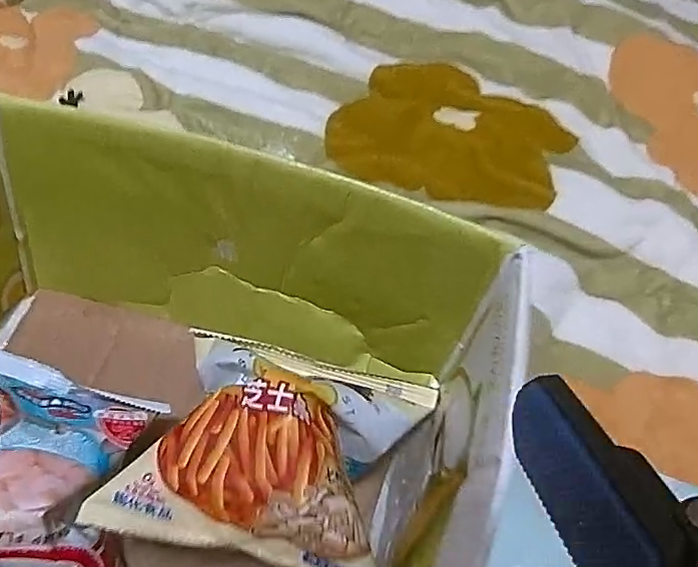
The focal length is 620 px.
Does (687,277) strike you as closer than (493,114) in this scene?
Yes

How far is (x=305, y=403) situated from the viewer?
0.225m

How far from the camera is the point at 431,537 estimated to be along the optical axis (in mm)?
207

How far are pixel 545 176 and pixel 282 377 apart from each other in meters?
0.483

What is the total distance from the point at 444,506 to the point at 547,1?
764 millimetres

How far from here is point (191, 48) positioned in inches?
28.75

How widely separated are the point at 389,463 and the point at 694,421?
0.396 meters

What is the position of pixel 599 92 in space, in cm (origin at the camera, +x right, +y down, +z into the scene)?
(32.8, -23.1, 71.6)

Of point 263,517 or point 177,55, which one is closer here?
point 263,517

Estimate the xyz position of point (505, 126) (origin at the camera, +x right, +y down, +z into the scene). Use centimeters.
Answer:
(17.9, -17.0, 66.0)

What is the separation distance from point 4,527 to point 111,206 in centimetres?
15.6

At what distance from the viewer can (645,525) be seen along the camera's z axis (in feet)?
0.241

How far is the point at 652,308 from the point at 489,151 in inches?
9.47

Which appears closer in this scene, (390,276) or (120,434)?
(120,434)

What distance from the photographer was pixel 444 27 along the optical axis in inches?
29.62

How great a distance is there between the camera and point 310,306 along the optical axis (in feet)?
0.978

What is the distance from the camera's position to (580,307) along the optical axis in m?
0.584

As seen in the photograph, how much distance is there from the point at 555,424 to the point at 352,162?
1.839ft

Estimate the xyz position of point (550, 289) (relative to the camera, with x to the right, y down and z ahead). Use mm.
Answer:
(195, 9, 574)

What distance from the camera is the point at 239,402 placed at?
22.5cm

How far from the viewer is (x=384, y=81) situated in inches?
27.66

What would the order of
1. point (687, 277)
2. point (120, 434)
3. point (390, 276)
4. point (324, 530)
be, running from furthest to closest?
point (687, 277) > point (390, 276) > point (120, 434) > point (324, 530)

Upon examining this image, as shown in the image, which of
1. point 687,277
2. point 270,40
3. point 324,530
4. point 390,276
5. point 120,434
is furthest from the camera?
point 270,40
